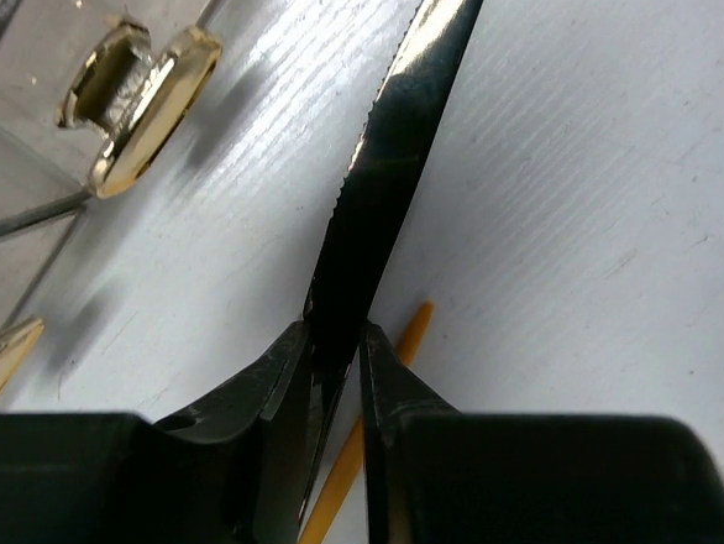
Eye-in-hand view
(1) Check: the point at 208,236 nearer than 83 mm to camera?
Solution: no
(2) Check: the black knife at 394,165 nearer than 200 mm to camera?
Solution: yes
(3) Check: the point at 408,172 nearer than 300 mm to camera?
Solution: yes
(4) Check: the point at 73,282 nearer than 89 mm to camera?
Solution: no
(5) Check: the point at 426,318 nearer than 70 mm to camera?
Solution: no
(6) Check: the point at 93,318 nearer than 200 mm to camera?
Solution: yes
